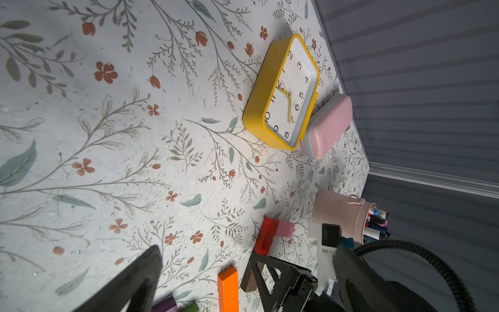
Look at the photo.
sideways offset of the pink block at pixel (x=286, y=226) from fingertips: right by 7 cm
TCP delta to the orange block at pixel (x=227, y=277): left by 3 cm, then down by 18 cm, then forward by 9 cm
the small rectangular building block at pixel (x=271, y=223) left or right of hand: right
the pink block at pixel (x=286, y=226) z distance from camera: 35 cm
the small rectangular building block at pixel (x=271, y=223) observed depth: 31 cm
